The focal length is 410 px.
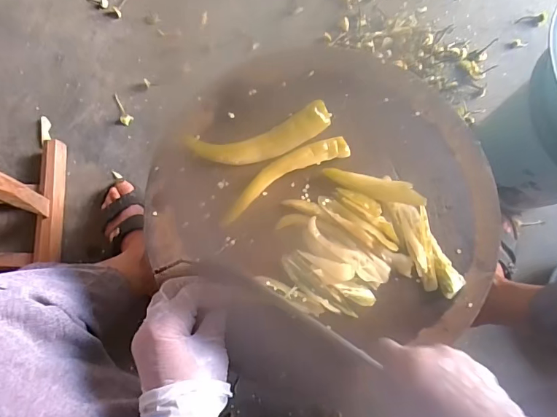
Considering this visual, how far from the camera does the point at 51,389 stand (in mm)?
314

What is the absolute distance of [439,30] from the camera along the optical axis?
863 millimetres

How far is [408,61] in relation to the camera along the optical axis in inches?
33.77

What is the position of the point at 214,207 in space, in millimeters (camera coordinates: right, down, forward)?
(-63, -1, 402)

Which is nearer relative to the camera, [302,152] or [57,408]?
[57,408]

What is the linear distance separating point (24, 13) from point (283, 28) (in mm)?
543

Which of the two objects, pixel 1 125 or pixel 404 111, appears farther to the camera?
pixel 1 125

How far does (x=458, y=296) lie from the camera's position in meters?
0.397

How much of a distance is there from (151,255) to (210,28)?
0.657 meters

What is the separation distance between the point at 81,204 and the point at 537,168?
796mm

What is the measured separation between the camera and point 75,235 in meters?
0.759

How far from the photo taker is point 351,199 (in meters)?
0.398

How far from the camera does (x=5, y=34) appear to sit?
0.830m

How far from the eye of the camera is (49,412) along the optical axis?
11.71 inches

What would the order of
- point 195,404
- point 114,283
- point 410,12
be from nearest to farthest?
point 195,404, point 114,283, point 410,12

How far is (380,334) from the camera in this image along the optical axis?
1.277 ft

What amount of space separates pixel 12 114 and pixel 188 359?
74.2cm

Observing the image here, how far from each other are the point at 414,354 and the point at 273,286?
14.9 centimetres

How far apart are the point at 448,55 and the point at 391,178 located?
1.926 feet

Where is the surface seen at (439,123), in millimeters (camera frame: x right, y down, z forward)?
(172, -90, 431)

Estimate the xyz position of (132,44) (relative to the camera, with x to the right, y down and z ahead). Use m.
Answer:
(-0.308, -0.346, 0.855)

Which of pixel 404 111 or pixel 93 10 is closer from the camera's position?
pixel 404 111

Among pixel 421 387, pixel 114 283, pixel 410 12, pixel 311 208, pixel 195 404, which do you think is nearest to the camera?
pixel 421 387
